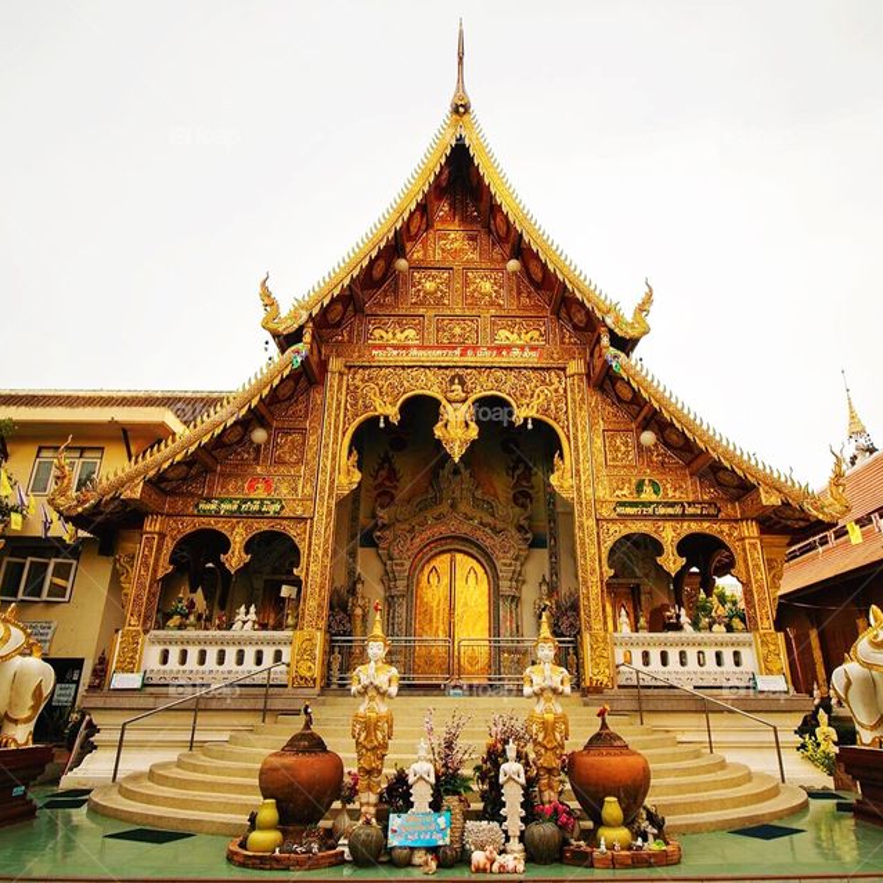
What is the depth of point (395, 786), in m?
4.426
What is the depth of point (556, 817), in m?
4.508
